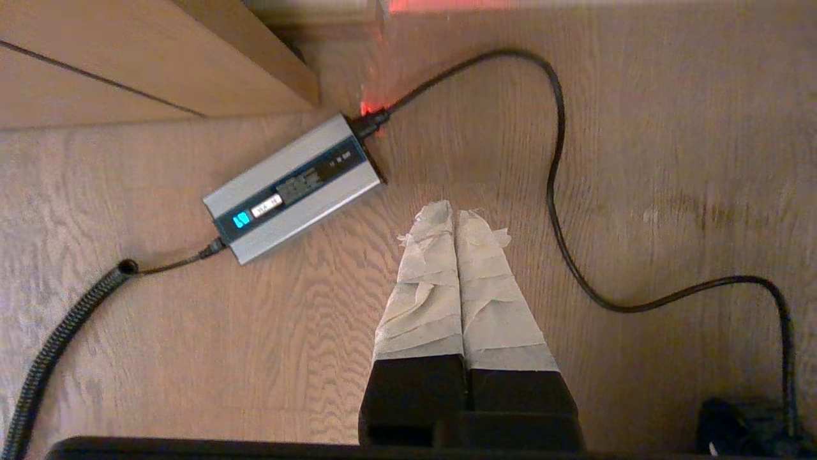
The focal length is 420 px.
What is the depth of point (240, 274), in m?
0.610
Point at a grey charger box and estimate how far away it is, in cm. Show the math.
Position in the image: (319, 173)
Edges: (219, 233), (362, 147)
Apparent span = √((362 − 219)² + (233 − 147)²) = 167 px
True span ≈ 22.3 cm
Distance = focal length × true span ÷ apparent span = 420 × 22.3 ÷ 167 = 56.1 cm
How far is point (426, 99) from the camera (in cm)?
56.8
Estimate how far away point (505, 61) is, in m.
0.557
